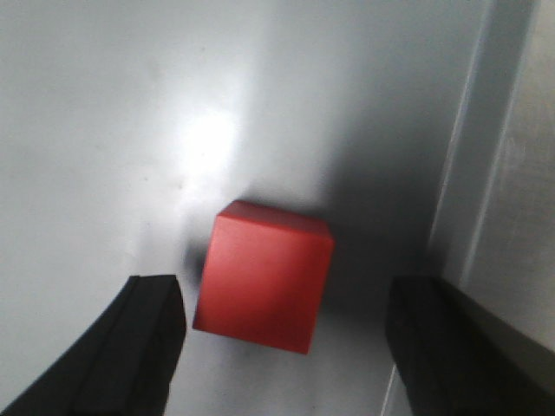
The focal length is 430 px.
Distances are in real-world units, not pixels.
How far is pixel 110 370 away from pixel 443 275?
0.376 ft

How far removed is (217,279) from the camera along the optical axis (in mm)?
128

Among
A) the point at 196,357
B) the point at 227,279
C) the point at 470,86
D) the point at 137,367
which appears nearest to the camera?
the point at 137,367

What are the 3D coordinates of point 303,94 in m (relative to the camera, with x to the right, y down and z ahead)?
(0.009, -0.036, 0.156)

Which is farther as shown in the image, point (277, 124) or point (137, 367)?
point (277, 124)

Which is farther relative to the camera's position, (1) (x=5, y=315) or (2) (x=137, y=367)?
(1) (x=5, y=315)

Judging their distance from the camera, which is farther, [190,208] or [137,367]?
[190,208]

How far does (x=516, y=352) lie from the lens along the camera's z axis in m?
0.079

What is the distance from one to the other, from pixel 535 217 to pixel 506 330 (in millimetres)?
88

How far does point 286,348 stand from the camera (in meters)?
0.127

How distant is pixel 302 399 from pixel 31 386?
122mm

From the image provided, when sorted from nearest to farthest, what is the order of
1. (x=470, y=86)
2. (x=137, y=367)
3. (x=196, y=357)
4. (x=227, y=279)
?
(x=137, y=367) → (x=227, y=279) → (x=470, y=86) → (x=196, y=357)

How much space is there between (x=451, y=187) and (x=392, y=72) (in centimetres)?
4.6

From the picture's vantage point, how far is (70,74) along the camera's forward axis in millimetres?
161

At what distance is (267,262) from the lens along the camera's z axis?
0.127 metres

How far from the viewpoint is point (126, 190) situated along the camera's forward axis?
16.5 centimetres

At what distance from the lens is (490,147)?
0.144 m

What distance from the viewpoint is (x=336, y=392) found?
0.564 ft

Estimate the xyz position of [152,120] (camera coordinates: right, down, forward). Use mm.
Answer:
(-47, -27, 161)

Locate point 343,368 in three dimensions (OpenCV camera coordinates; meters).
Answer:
(0.026, 0.069, 0.170)

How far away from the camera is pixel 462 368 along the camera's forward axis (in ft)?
0.266

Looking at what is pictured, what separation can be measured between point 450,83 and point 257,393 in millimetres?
139

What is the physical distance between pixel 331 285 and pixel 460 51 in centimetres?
9.5
